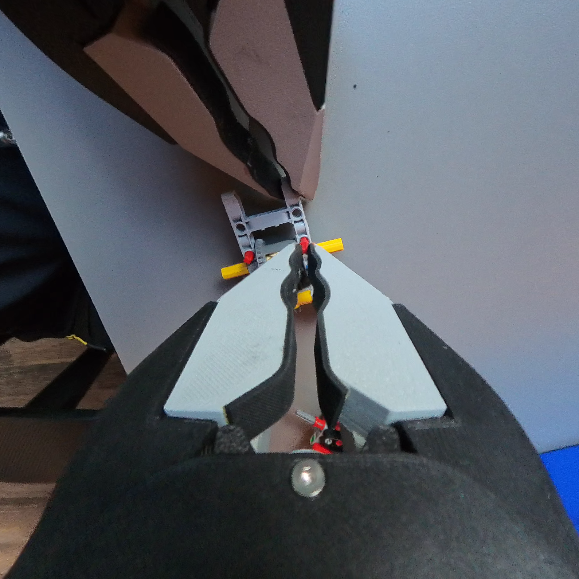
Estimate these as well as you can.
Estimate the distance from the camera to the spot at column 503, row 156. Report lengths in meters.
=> 0.146 m
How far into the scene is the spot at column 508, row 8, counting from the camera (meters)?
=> 0.121 m
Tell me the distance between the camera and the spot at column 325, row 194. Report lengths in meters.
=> 0.166 m
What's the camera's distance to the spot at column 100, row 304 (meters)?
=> 0.217 m
